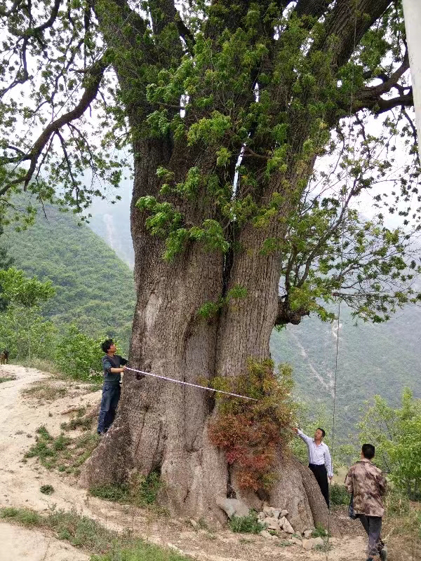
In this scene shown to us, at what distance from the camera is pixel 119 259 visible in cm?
4838

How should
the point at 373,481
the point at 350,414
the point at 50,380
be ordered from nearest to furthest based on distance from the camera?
the point at 373,481, the point at 50,380, the point at 350,414

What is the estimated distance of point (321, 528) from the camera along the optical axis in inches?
226

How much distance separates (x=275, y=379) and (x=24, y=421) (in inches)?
169

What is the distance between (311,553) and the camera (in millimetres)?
5008

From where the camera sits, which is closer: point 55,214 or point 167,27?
point 167,27

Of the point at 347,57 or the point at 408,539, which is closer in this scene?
the point at 408,539

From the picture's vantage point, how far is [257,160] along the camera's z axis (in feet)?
21.9

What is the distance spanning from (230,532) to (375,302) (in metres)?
4.01

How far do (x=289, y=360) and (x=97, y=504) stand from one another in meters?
44.3

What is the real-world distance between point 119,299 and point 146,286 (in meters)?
33.9

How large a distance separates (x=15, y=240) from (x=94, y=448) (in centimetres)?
3788

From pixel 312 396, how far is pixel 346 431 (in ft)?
26.0

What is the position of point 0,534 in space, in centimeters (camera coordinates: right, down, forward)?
(-172, 208, 379)

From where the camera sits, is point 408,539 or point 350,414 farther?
point 350,414

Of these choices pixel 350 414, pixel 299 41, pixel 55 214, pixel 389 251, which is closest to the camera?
pixel 299 41

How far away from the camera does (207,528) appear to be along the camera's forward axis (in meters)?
5.36

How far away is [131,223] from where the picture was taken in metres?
7.00

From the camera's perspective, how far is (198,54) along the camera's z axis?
5445mm

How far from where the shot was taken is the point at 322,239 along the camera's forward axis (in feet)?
19.1

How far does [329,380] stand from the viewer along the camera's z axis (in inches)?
1908

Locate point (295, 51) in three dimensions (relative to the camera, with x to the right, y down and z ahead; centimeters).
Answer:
(108, -291, 589)

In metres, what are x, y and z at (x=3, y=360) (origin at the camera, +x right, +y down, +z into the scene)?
(-6.33, 2.46, 14.23)
